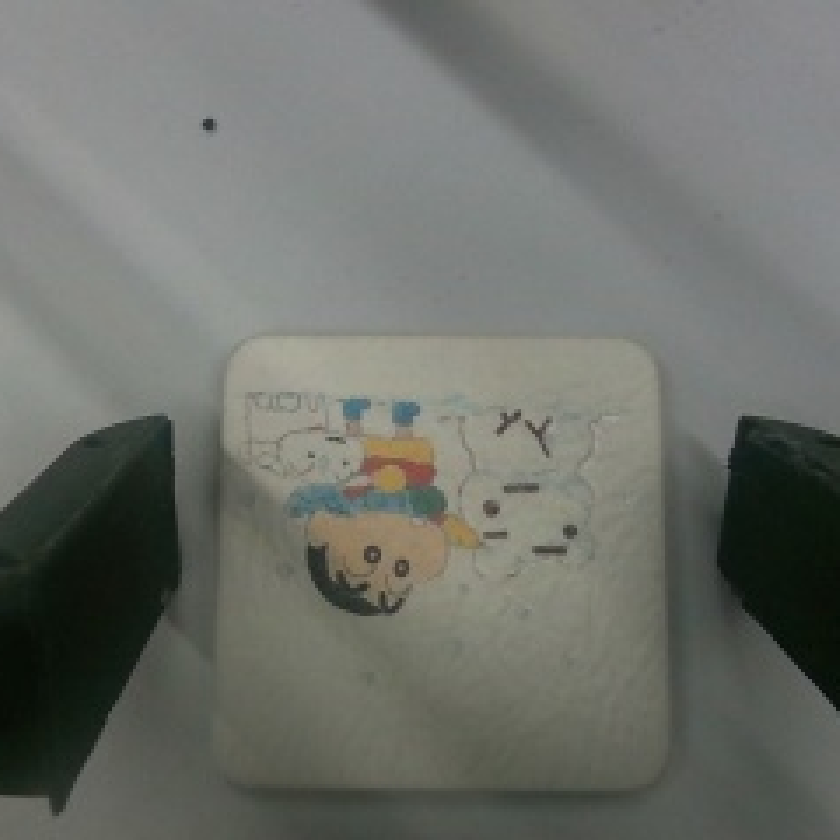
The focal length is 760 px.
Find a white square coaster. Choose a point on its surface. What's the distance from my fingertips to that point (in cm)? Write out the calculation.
Where the fingertips would meet: at (440, 463), depth ≈ 11.2 cm
White square coaster: at (439, 603), depth ≈ 10.0 cm
Forward = object depth - fingertip depth = 10.0 - 11.2 = -1.2 cm
Right of the fingertips ≈ -0.1 cm
Down from the fingertips ≈ 1.8 cm
Distance = sqrt(forward^2 + right^2 + down^2) = sqrt((-1.2)^2 + (-0.1)^2 + 1.8^2) = 2.2 cm
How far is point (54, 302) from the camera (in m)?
0.11
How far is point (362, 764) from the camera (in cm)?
9.8
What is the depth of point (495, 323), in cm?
10.7
